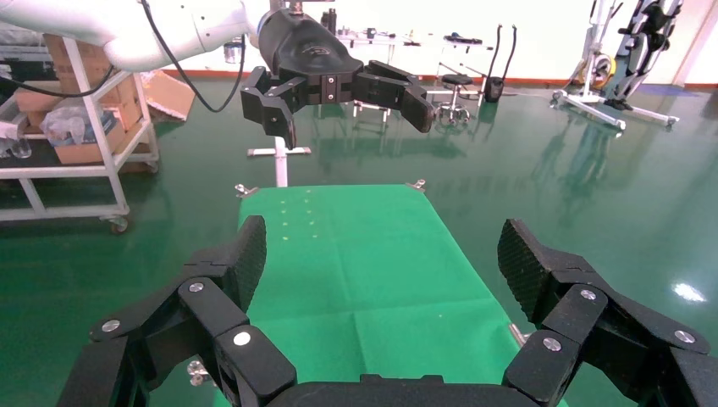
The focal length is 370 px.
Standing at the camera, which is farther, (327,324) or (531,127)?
(531,127)

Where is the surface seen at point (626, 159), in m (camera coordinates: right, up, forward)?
(2.161, 0.389, 2.987)

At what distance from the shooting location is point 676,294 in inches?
70.26

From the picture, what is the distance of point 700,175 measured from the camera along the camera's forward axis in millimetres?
2799

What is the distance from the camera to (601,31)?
158.23 inches

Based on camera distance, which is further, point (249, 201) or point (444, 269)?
point (249, 201)

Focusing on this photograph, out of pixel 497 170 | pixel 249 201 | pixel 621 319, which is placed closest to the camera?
pixel 621 319

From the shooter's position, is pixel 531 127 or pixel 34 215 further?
pixel 531 127

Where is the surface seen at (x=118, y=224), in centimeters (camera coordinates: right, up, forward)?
(-119.9, -8.3, 181.2)

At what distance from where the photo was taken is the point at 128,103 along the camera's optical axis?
6.197 feet

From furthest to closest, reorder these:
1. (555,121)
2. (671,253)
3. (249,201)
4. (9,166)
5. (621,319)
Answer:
(555,121), (671,253), (9,166), (249,201), (621,319)

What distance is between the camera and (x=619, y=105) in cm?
409.0

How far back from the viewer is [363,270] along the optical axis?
0.866 meters

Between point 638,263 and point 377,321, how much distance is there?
191.2 centimetres

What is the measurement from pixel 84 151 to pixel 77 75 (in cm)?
32.8

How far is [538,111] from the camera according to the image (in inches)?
154.14

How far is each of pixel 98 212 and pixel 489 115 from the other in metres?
3.406

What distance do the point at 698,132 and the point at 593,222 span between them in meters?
2.307

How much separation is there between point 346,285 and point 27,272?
5.240ft

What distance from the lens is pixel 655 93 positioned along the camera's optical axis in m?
4.669

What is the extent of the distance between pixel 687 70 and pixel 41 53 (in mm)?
6758

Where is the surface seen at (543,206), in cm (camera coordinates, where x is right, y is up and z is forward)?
(119.3, 0.7, 241.5)

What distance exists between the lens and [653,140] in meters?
3.340
